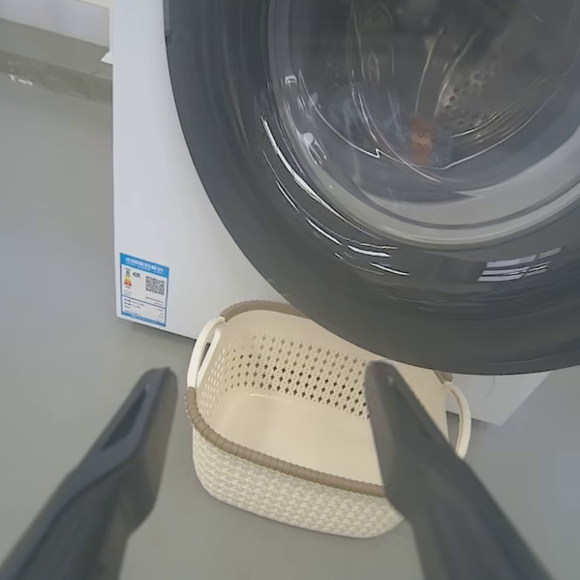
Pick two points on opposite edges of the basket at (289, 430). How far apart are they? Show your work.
True size ~ 24.1 cm
Edge pixels: (272, 303), (302, 527)
Size in the image = sqrt((302 - 272)**2 + (527 - 303)**2) = 226 px
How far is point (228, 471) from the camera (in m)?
0.43
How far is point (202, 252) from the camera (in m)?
0.56
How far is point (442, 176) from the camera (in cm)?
46.3
